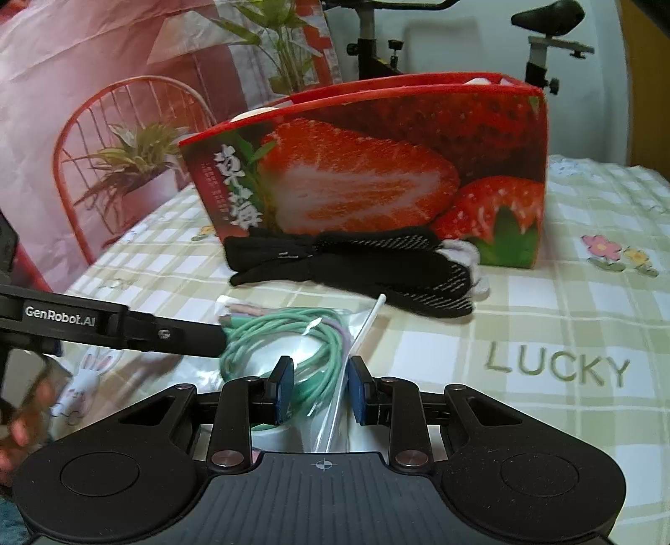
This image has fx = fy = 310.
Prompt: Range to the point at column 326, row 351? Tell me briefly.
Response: Depth: 16.0 cm.

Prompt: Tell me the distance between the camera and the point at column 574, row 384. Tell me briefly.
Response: 11.9 cm, roughly.

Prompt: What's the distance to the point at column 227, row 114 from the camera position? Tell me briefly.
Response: 68.4 cm, roughly.

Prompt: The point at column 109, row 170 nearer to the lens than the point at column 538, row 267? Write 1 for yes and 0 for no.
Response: 0

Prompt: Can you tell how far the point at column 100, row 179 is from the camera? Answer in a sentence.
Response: I'd say 51.3 cm.

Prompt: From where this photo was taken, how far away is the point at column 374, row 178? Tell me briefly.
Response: 20.4 cm or so.

